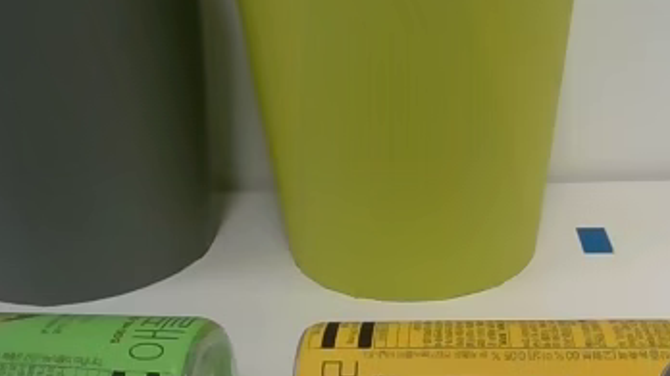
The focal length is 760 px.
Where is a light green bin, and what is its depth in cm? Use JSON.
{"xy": [407, 43], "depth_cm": 34.6}
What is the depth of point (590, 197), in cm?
54.9
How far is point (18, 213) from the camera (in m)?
0.399
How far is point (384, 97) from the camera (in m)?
0.361
